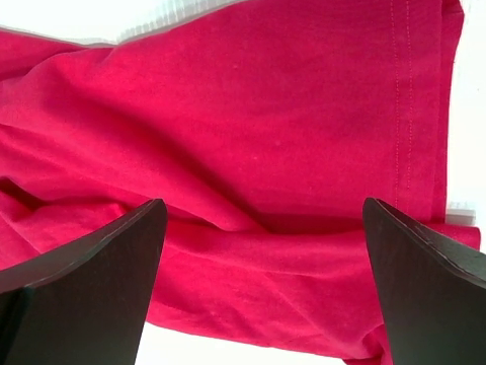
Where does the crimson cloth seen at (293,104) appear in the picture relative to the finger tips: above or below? above
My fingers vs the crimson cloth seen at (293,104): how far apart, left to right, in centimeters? right: 1.7 cm
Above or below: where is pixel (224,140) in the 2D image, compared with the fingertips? above
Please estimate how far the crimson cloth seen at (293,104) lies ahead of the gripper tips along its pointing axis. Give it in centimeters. 8.8 cm
